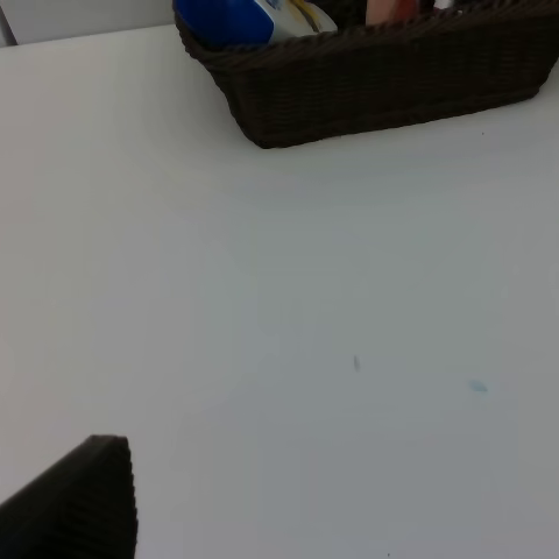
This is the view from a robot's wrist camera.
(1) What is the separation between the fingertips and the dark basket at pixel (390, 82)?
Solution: 41.2 centimetres
